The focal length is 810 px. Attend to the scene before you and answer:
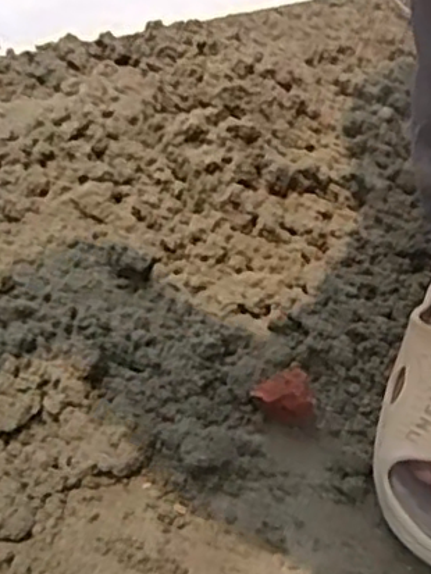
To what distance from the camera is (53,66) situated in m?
0.802

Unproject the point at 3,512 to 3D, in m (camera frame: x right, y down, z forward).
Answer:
(-0.123, 0.132, 0.474)

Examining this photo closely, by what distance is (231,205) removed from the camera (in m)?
0.600

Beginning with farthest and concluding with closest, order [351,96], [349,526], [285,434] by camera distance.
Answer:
[351,96] → [285,434] → [349,526]

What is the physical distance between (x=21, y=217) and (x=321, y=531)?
33.7cm

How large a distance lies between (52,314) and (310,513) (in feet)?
0.735

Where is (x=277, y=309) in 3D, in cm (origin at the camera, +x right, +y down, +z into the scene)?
(4.4, 1.6, 57.2)

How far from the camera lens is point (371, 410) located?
52.7 cm

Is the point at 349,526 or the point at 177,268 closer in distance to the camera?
the point at 349,526

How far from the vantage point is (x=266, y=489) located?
497mm

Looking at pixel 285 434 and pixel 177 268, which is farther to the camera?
pixel 177 268

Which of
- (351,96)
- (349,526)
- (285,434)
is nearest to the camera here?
(349,526)

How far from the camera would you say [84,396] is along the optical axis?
535 millimetres

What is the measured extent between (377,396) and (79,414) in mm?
196

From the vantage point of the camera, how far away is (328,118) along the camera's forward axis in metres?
0.699

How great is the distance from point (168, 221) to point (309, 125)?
15.6cm

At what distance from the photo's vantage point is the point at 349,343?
1.807ft

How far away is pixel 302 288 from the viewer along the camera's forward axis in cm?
58.1

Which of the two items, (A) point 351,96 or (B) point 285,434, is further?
(A) point 351,96

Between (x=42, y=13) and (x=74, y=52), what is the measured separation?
16.5cm

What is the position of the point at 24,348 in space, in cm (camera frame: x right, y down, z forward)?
(-12.4, 4.2, 54.9)

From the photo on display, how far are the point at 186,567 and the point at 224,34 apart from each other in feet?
1.846

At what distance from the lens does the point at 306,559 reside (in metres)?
0.456
